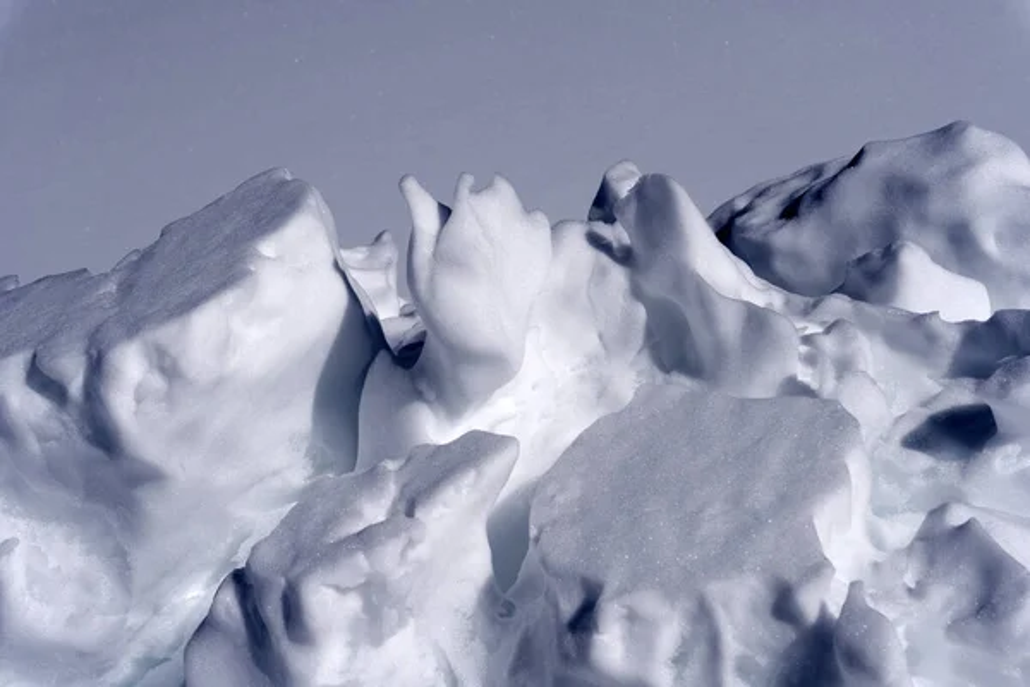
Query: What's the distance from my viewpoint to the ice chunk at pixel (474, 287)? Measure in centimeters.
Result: 363.7 centimeters
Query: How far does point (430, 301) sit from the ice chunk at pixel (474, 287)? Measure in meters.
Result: 0.086 meters
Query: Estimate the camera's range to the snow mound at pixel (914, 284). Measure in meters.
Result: 4.099 meters
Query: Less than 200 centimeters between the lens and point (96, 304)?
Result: Nope
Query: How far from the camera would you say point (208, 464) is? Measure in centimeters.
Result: 382.6 centimeters
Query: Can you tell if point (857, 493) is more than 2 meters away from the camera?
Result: Yep
